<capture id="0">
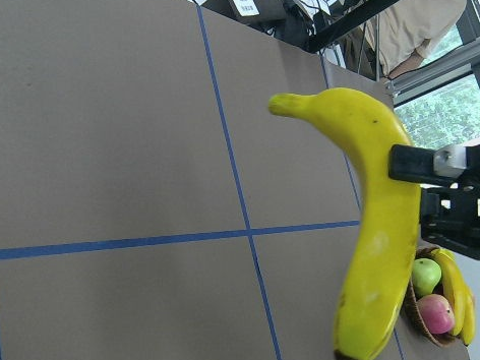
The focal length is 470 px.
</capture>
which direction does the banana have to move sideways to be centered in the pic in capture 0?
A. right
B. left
B
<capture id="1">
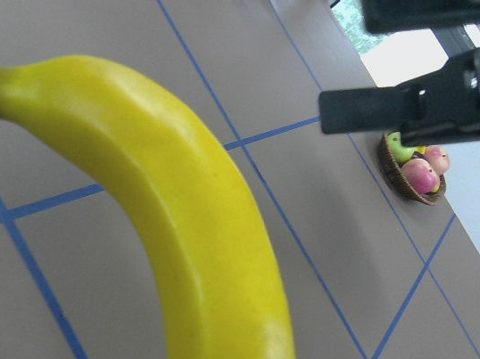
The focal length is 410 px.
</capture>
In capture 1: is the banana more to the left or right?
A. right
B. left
B
